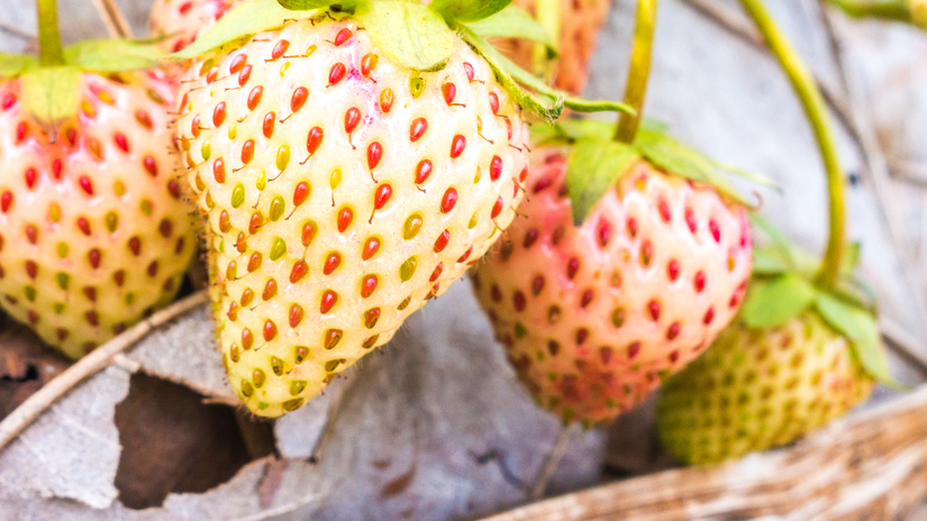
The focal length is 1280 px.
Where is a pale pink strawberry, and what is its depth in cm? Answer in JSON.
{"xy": [337, 194], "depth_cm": 10.2}
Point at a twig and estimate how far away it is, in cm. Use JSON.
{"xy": [54, 396], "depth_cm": 12.3}
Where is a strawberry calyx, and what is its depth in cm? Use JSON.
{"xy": [397, 21], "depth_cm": 10.3}
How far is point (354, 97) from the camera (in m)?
0.102
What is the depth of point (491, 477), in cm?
15.1
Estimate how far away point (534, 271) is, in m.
0.128
